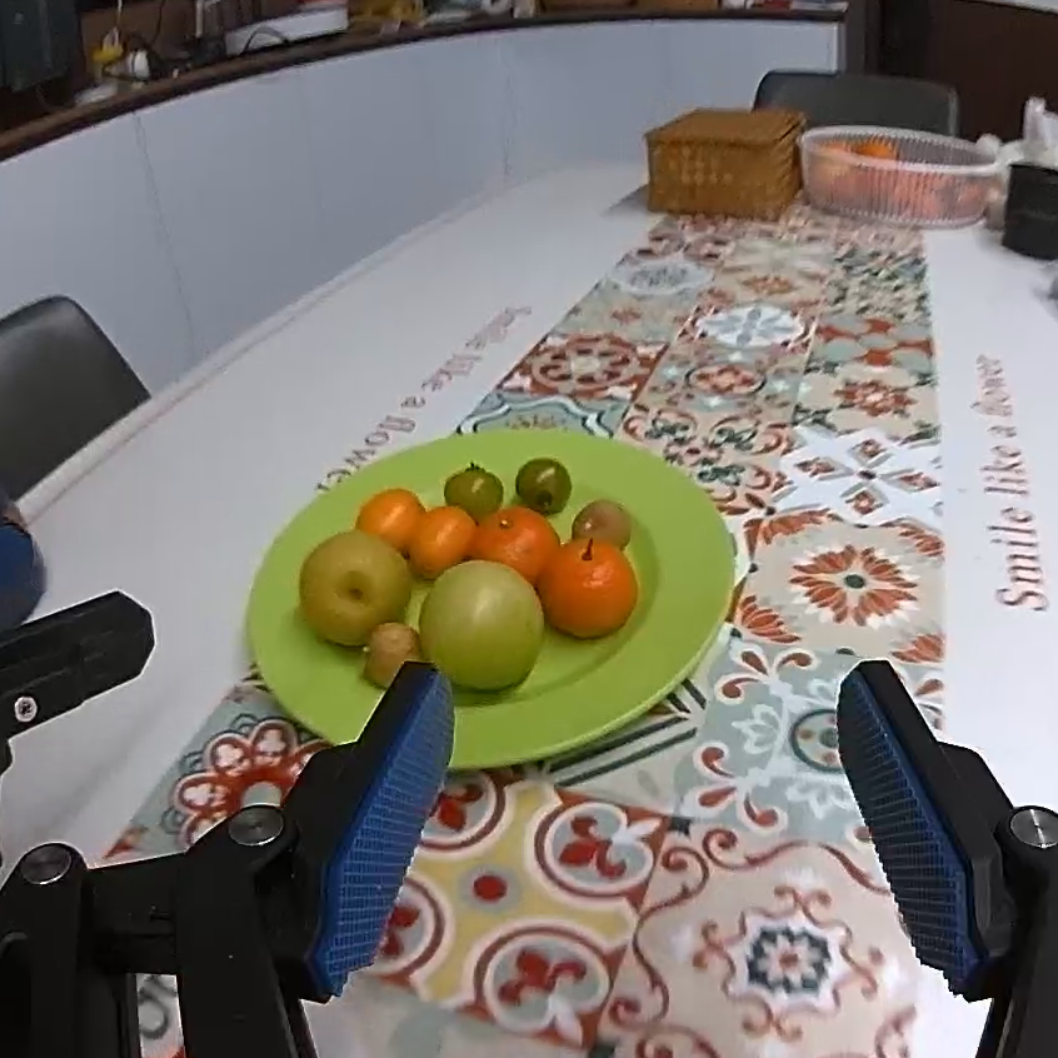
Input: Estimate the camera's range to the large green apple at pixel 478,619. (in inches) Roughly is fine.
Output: around 11 in
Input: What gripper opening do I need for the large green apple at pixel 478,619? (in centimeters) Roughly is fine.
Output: around 5 cm
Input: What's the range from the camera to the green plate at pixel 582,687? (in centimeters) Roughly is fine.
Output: around 28 cm
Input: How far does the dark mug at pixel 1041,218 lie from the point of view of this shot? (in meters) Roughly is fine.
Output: around 0.71 m
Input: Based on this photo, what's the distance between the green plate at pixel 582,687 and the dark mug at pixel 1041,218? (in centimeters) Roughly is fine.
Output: around 70 cm
